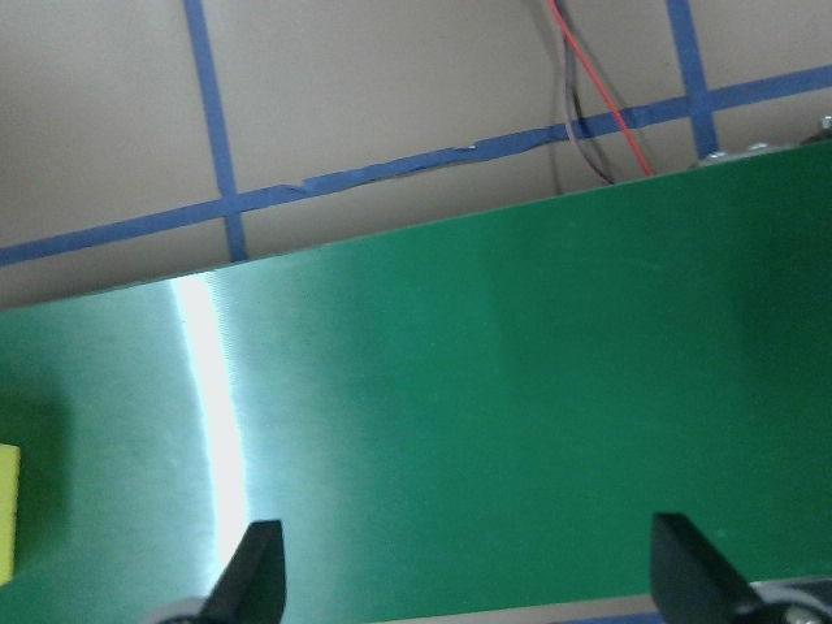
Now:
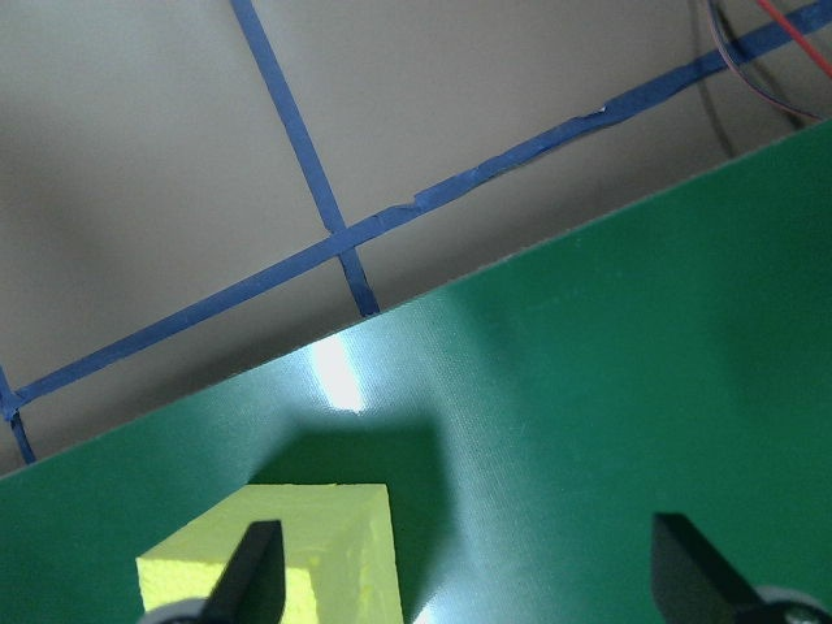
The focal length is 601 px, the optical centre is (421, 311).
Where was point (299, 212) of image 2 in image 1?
[197, 170]
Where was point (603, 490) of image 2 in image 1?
[393, 445]
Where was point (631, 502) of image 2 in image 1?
[412, 458]
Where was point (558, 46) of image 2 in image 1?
[448, 87]
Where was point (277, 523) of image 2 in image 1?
on the gripper
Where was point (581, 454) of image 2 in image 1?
[382, 411]
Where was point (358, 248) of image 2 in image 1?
[243, 215]
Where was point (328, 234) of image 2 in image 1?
[219, 196]
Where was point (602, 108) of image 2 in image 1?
[472, 146]
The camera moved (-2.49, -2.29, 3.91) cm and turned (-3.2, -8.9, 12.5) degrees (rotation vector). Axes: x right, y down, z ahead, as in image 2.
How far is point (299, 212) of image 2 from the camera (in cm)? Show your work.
Match in image 1: (197, 170)
Lens distortion: small
Corrected for the turn = (197, 170) rotated by (3.2, 8.9, -12.5) degrees = (268, 182)
Disparity in x = 268 − 299 = -31 px
Pixels from centre = 268 − 421 = -153 px
Depth = (focal length × move right − pixels from centre × move ahead) / disparity = (601 × (-2.49) − (-153) × 3.91) / (-31) = (-1496.49 − (-598.23)) / (-31) = -898.26 / (-31) = 29.0 cm
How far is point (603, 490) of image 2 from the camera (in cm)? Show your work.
Match in image 1: (393, 445)
Lens distortion: small
Corrected for the turn = (393, 445) rotated by (3.2, 8.9, -12.5) degrees = (512, 404)
Disparity in x = 512 − 603 = -91 px
Pixels from centre = 512 − 421 = 91 px
Depth = (focal length × move right − pixels from centre × move ahead) / disparity = (601 × (-2.49) − 91 × 3.91) / (-91) = (-1496.49 − 355.81) / (-91) = -1852.3 / (-91) = 20.4 cm
